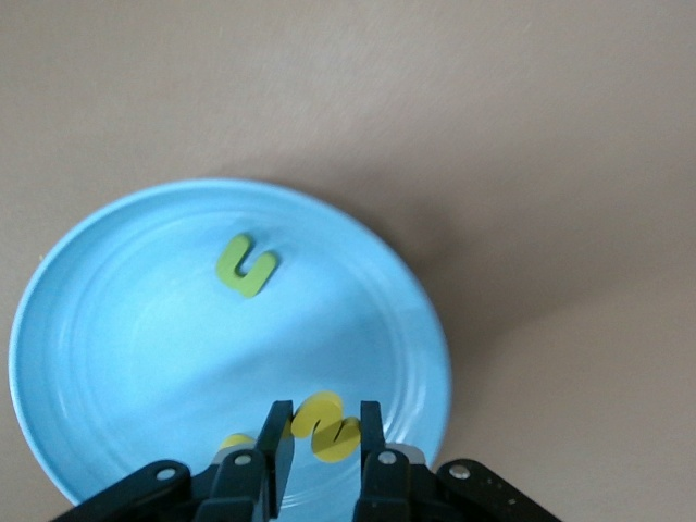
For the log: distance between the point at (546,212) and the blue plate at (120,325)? 21.0 cm
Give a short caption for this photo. Robot gripper handling letters over a plate
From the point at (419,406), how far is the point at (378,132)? It comes to 12.9 cm.
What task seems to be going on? Picking up or placing toy letters
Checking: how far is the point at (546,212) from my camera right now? The depth is 19.8 cm.
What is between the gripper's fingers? It is a yellow piece shaped like the letter S.
